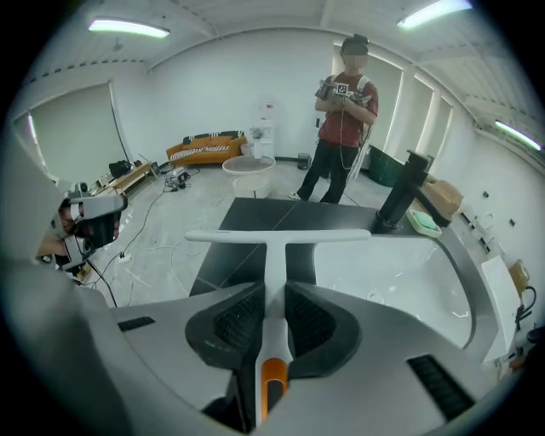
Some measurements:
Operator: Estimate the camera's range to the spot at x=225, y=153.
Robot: Close to 214.7 centimetres.
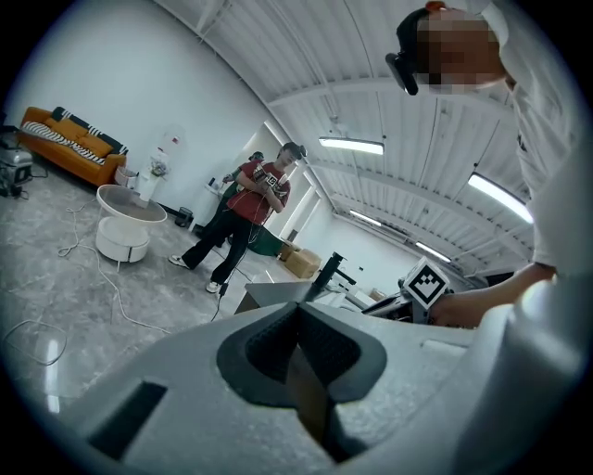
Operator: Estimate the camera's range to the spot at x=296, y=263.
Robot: Close to 351.4 centimetres.
